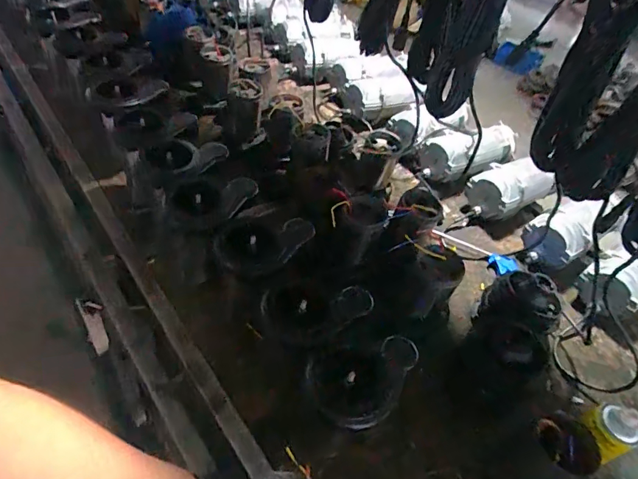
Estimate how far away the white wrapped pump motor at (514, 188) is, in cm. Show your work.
Edges: (479, 214), (552, 173)
Actual size ≈ 22.1 cm
Size in the image = √((552 − 479)² + (214 − 173)²) = 84 px
Focal length ≈ 440 px
Depth = focal length × actual size ÷ size in the image = 440 × 22.1 ÷ 84 = 115.8 cm
